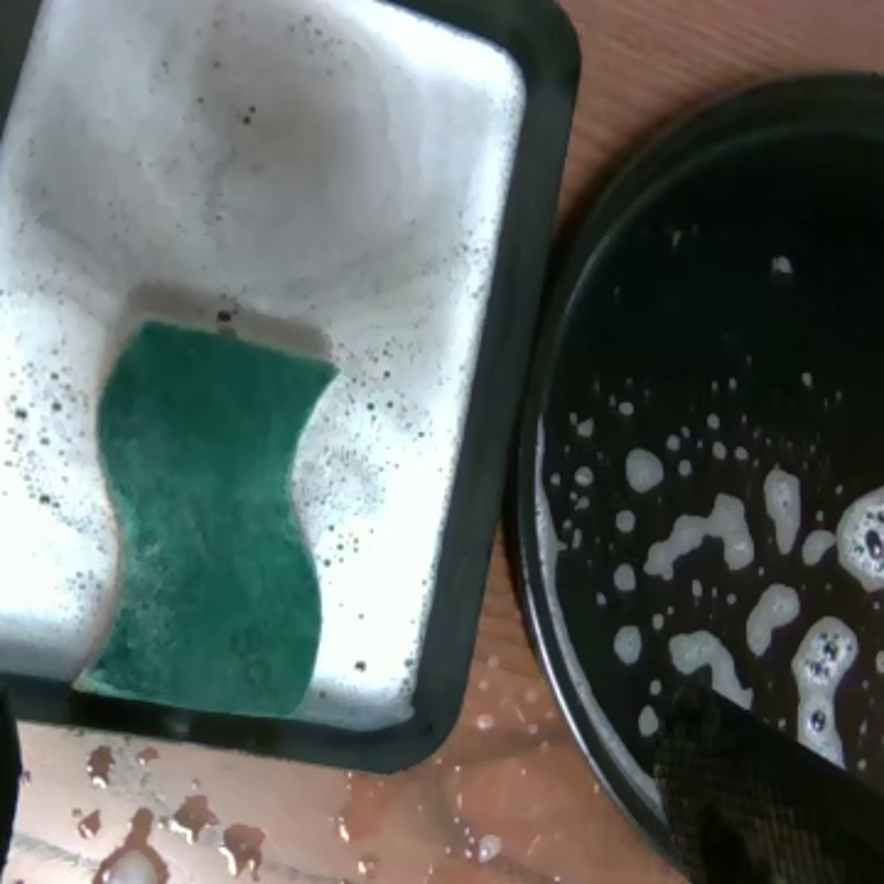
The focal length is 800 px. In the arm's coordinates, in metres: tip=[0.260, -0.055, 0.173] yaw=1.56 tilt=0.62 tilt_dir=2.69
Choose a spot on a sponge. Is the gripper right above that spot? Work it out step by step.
Sponge: pixel (205, 531)
Spot straight below the gripper: (189, 602)
Gap right in the picture ≈ 0.005 m
Gap up in the picture ≈ 0.020 m
Picture right, in the arm's axes = (cos(yaw), sin(yaw)) = (cos(1.56), sin(1.56)) = (0.011, 1.000)
Picture up, in the arm's axes = (-sin(yaw), cos(yaw)) = (-1.000, 0.011)
Move = gap right × picture right + gap up × picture up = 0.005 × (0.011, 1.000) + 0.020 × (-1.000, 0.011) = (-0.020, 0.005) m
Goal = tip + move = (0.260, -0.055) + (-0.020, 0.005) = (0.240, -0.050) m
Length of the move = √((-0.020)² + 0.005²) = 0.021 m
Lined up (within 0.02 m)? 0.021 ≥ 0.02, so no
